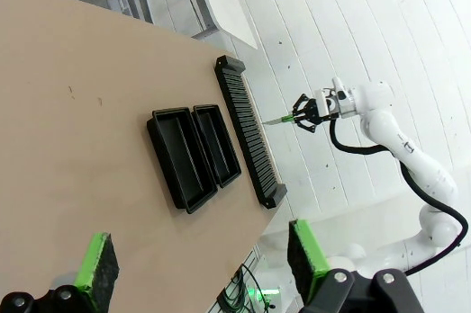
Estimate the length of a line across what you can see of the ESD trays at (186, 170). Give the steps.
Physical size ≈ 19.5 cm
Opposite edges: (164, 109), (199, 207)
Size in the image = √((199 − 164)² + (207 − 109)²) = 104 px
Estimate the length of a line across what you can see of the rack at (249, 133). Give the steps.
Physical size ≈ 49.0 cm
Opposite edges: (224, 54), (276, 207)
Size in the image = √((276 − 224)² + (207 − 54)²) = 162 px
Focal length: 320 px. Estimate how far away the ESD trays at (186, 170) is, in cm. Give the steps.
Distance from the camera = focal length × physical size ÷ size in the image = 320 × 19.5 ÷ 104 = 60.0 cm
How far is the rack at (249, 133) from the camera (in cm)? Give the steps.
Distance from the camera = focal length × physical size ÷ size in the image = 320 × 49.0 ÷ 162 = 96.8 cm
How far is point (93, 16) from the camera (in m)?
0.519
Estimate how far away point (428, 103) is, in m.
1.682
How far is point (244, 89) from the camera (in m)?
1.110
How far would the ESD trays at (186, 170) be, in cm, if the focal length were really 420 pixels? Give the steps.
Distance from the camera = focal length × physical size ÷ size in the image = 420 × 19.5 ÷ 104 = 78.8 cm
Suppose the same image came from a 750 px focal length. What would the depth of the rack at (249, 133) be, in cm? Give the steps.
Distance from the camera = focal length × physical size ÷ size in the image = 750 × 49.0 ÷ 162 = 226.9 cm
